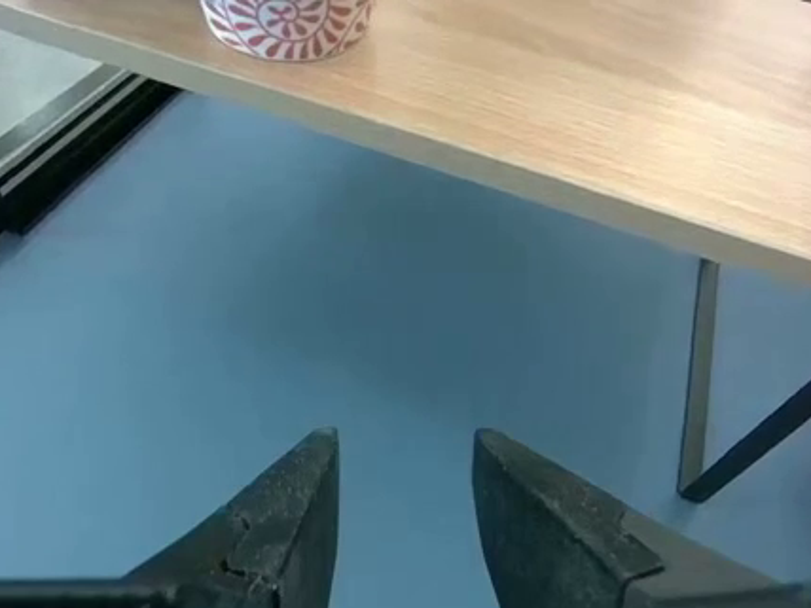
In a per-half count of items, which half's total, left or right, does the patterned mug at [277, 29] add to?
left
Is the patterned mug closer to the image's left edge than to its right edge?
yes
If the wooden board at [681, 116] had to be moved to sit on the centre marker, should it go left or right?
left
